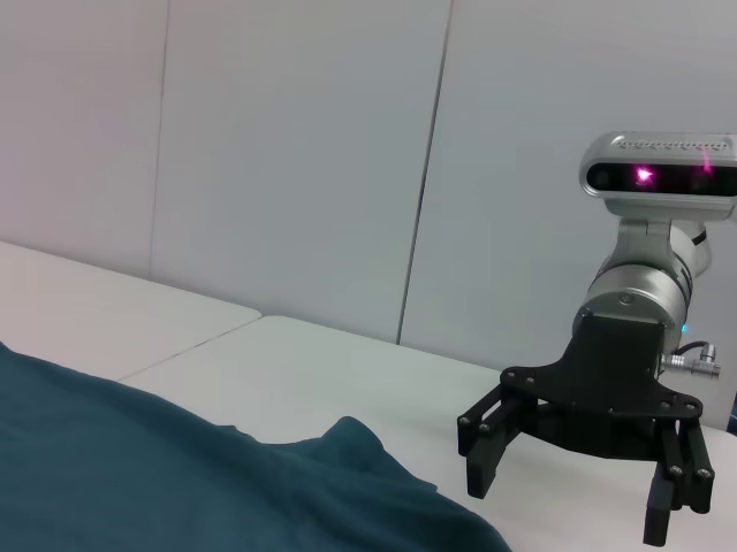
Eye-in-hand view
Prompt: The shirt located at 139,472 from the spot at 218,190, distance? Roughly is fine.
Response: 0.52 m.

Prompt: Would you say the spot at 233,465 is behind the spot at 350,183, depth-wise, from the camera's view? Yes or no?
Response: No.

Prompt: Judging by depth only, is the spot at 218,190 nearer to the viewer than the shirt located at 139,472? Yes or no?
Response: No.

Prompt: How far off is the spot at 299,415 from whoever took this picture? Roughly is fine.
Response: 0.64 m.

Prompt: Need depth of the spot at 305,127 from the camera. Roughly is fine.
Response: 0.89 m.

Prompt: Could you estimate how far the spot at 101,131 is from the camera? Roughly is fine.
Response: 0.99 m.

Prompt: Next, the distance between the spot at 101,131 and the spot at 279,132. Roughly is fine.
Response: 0.27 m.

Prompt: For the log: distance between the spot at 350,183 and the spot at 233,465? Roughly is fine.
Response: 0.46 m.

